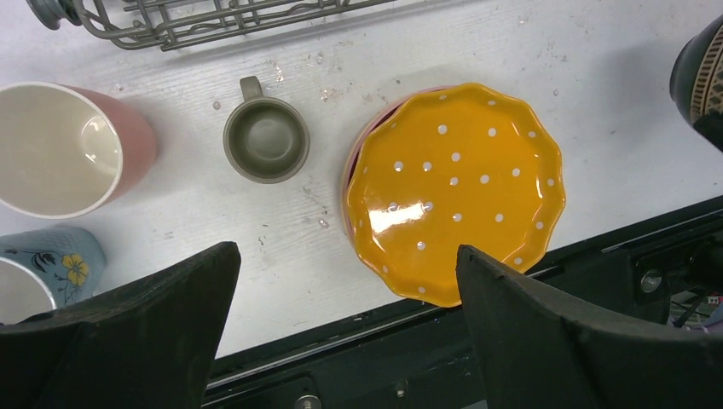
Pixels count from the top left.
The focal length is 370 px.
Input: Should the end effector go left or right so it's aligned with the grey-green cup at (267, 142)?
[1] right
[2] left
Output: [2]
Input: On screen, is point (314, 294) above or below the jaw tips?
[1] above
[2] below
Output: [2]
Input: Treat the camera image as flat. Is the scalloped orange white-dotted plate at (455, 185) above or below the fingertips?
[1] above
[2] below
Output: [1]
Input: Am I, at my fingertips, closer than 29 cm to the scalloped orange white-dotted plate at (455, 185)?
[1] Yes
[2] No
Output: [1]
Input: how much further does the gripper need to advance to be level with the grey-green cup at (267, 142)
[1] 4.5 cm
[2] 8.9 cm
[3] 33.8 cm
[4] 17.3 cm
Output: [4]
